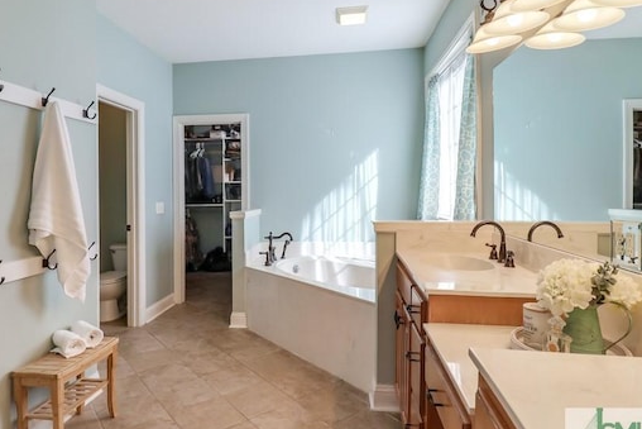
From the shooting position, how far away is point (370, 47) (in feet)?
12.0

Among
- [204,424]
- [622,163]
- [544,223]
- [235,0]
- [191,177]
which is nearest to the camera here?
[622,163]

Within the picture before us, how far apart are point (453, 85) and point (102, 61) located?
2839 mm

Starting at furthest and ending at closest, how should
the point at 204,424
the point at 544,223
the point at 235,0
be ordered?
1. the point at 235,0
2. the point at 204,424
3. the point at 544,223

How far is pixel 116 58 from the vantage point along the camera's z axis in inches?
116

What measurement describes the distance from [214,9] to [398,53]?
1.94 metres

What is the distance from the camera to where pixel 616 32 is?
3.62 feet

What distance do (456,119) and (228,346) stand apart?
2583mm

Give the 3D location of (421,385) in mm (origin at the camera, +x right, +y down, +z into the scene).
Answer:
(366, 628, 1401)

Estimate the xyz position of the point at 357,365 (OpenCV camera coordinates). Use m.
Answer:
(0.22, 0.96, 2.40)

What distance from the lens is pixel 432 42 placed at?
3313 mm

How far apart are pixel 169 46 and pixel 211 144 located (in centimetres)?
173

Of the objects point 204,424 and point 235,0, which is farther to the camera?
point 235,0

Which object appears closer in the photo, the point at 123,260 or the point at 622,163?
the point at 622,163

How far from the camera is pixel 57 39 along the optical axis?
6.20 feet

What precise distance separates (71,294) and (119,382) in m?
0.89

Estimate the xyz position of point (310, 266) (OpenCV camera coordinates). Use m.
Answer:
(-0.12, 0.53, 3.75)

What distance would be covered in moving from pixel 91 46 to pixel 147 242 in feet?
5.99

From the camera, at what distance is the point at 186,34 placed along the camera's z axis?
10.5 feet

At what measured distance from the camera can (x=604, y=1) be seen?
112cm

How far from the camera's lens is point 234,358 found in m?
2.76

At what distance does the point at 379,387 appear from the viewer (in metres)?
2.20
